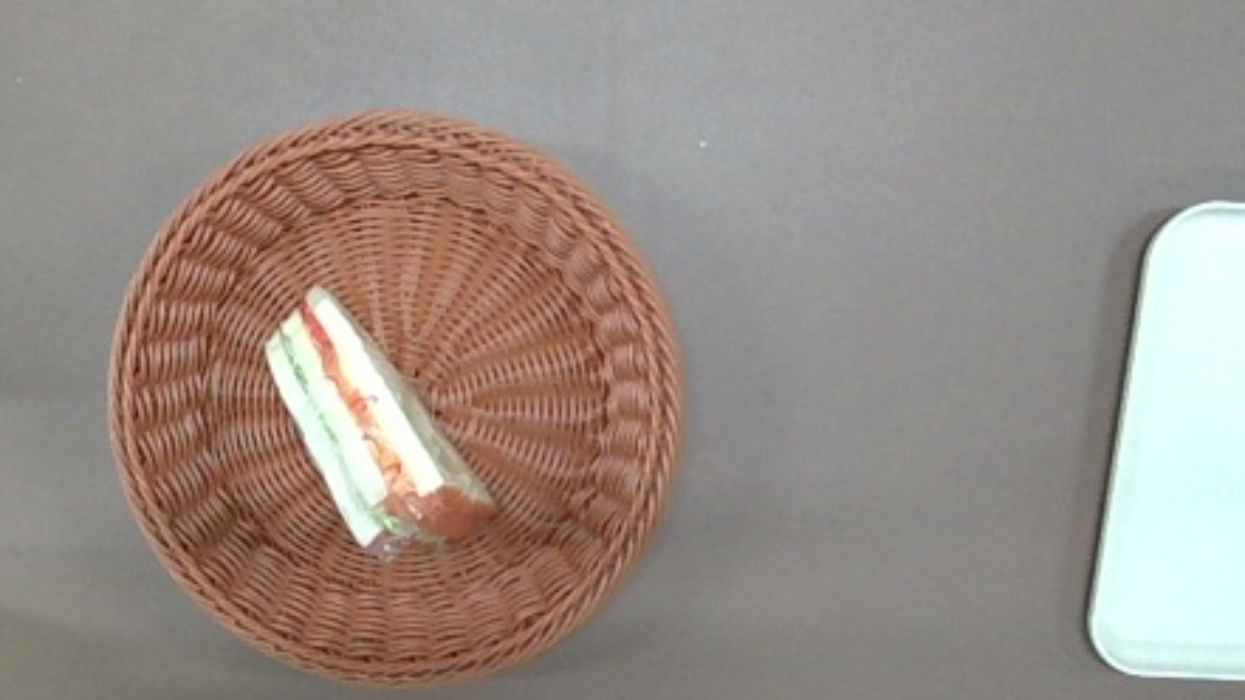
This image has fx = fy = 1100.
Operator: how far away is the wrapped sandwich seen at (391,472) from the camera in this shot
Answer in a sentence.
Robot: The wrapped sandwich seen at (391,472) sits about 498 millimetres away.
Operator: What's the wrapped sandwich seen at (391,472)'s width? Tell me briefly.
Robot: 57 millimetres, roughly.
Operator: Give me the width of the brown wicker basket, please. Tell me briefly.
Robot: 289 millimetres or so.
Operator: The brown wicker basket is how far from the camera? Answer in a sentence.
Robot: Its depth is about 586 millimetres.
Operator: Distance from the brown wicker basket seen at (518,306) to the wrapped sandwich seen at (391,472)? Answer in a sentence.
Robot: I get 138 millimetres.
